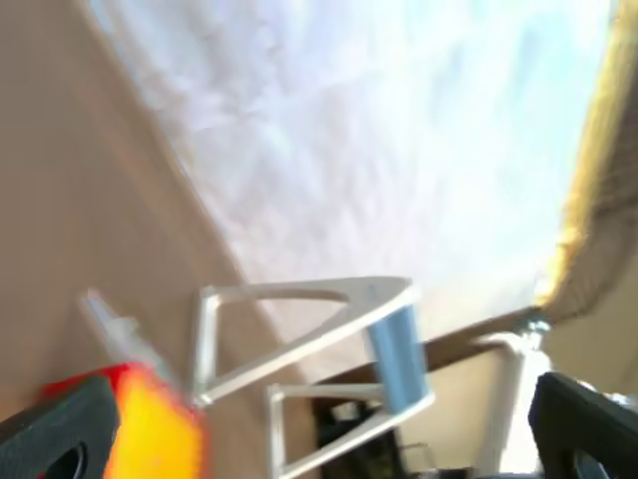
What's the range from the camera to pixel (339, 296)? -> 0.535 m
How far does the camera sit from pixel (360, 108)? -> 0.657 m
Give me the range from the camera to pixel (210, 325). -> 0.563 m
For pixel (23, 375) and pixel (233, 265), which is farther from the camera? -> pixel (233, 265)
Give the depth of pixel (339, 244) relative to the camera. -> 0.848 m
